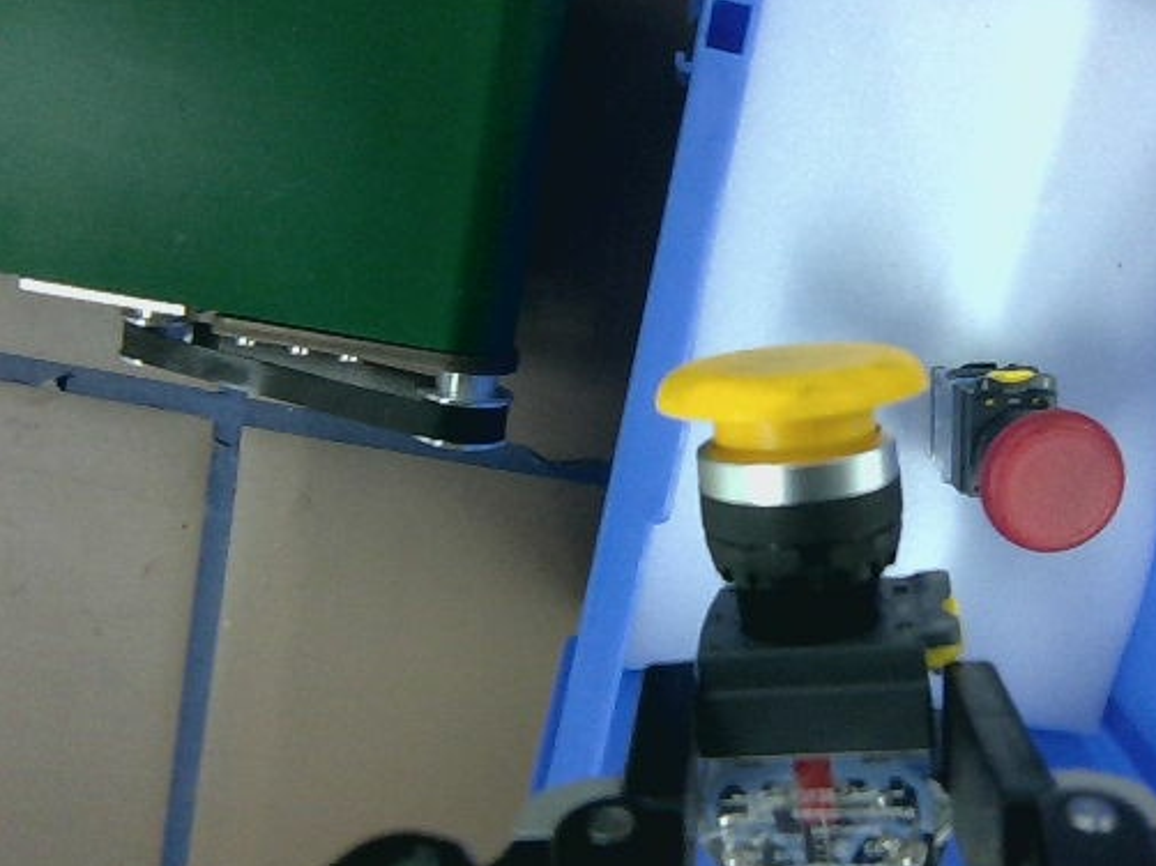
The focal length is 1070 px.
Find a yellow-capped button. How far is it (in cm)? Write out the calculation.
Position in the image: (784, 404)
Opposite edges: (662, 411), (908, 396)
Apparent size = sqrt((908 - 662)^2 + (411 - 396)^2) = 246 px
Actual size: about 3.6 cm
Depth = focal length * actual size / apparent size = 1070 * 3.6 / 246 = 15.7 cm
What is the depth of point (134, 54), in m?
0.282
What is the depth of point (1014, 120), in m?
0.338
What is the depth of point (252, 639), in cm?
38.8
